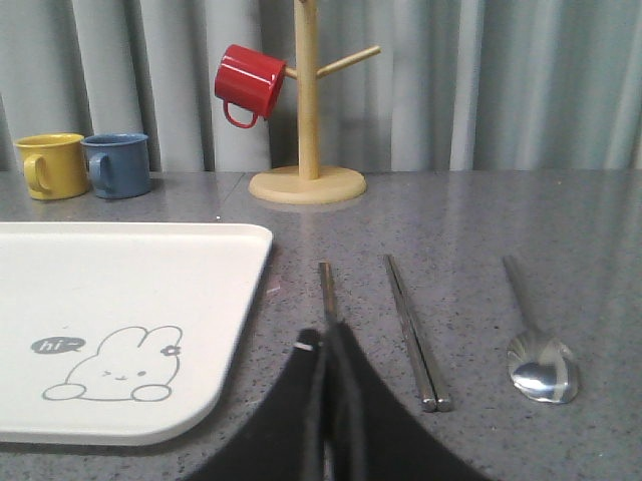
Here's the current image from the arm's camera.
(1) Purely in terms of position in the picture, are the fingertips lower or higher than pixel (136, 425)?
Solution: higher
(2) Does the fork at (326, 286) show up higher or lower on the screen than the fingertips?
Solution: higher
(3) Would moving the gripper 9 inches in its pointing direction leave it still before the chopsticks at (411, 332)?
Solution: no
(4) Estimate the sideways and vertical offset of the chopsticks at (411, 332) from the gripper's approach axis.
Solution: 2.1 inches to the right and 3.8 inches down
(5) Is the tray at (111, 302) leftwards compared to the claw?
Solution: yes
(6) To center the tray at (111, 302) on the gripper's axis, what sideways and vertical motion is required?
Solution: 6.0 inches to the left and 4.0 inches down
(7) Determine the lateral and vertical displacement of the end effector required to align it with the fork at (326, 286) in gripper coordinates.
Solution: 0.1 inches to the right and 3.9 inches down
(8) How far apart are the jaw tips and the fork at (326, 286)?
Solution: 10.1 inches
